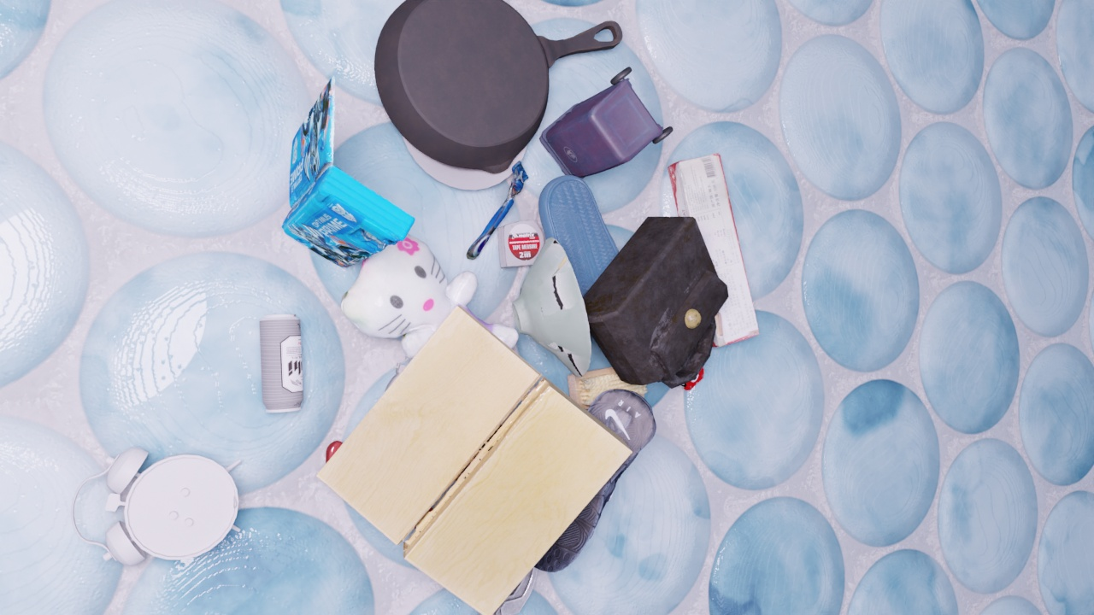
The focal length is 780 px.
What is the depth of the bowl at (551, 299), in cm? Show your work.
Opposite edges: (545, 239), (578, 376)
True span across the line of sight ≈ 17.1 cm
Span in pixels = √((578 − 545)² + (376 − 239)²) = 141 px
Depth = focal length × true span / span in pixels = 780 × 17.1 / 141 = 94.6 cm
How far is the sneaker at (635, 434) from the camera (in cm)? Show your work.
Opposite edges: (623, 389), (563, 569)
True span across the line of sight ≈ 24.2 cm
Span in pixels = √((623 − 563)² + (569 − 389)²) = 190 px
Depth = focal length × true span / span in pixels = 780 × 24.2 / 190 = 99.3 cm
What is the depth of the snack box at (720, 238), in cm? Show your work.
Opposite edges: (692, 159), (734, 342)
True span across the line of sight ≈ 27.5 cm
Span in pixels = √((734 − 692)² + (342 − 159)²) = 188 px
Depth = focal length × true span / span in pixels = 780 × 27.5 / 188 = 114.1 cm
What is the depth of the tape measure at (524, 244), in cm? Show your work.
Opposite edges: (521, 220), (521, 267)
True span across the line of sight ≈ 6.1 cm
Span in pixels = 267 − 220 = 47 px
Depth = focal length × true span / span in pixels = 780 × 6.1 / 47 = 101.2 cm
